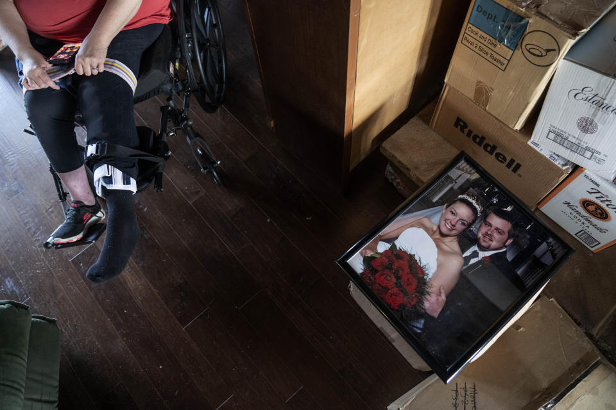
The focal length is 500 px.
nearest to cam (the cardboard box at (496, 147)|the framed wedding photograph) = framed wedding photograph
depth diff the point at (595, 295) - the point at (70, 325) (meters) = -0.30
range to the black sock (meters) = 1.65
